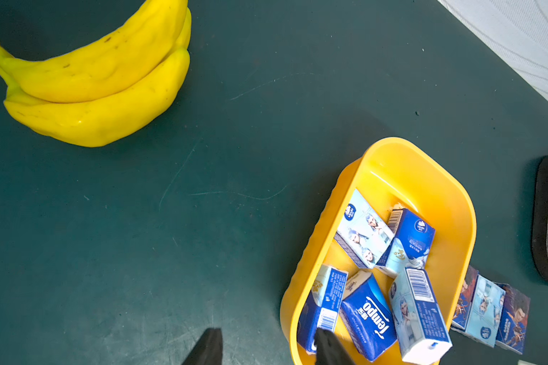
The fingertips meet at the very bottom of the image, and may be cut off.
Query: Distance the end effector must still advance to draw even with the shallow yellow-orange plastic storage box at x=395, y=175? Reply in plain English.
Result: 8.8 in from the fingertips.
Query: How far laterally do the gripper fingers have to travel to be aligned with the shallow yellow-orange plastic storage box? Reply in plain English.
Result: Around 6.2 in to the right.
